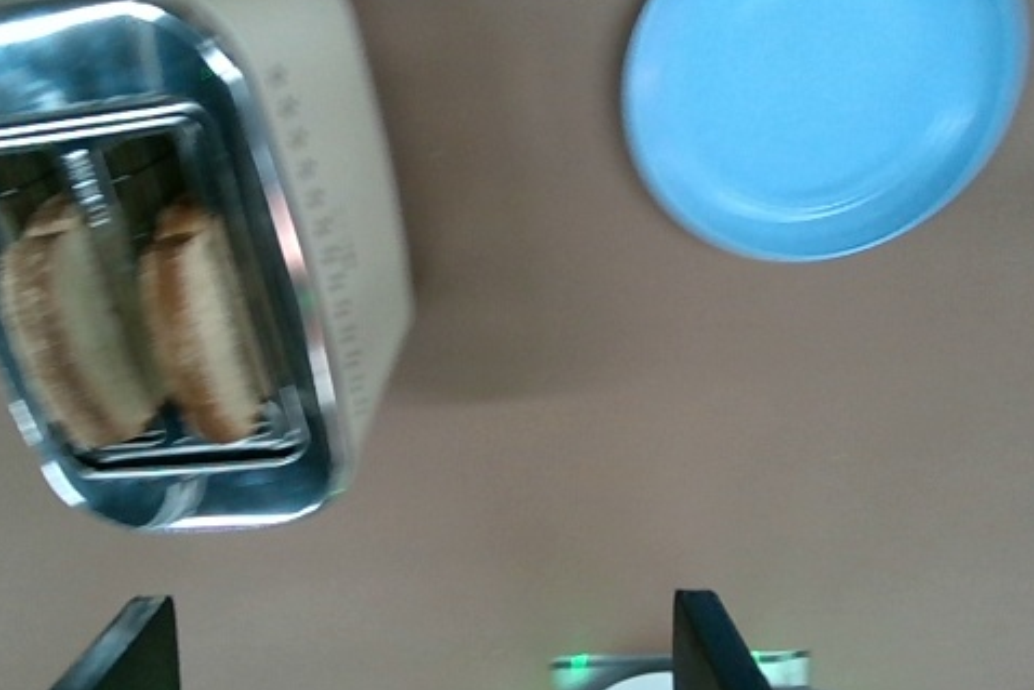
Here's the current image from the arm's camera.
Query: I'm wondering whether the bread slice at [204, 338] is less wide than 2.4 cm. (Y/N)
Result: N
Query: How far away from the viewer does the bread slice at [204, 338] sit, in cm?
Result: Roughly 32.1 cm.
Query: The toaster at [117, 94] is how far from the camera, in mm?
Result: It's 310 mm away.
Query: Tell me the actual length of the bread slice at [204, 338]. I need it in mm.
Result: Approximately 97 mm.
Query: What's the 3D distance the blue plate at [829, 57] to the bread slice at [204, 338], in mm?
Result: Roughly 347 mm in a straight line.
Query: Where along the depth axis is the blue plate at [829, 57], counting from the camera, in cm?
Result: It's about 44.4 cm away.
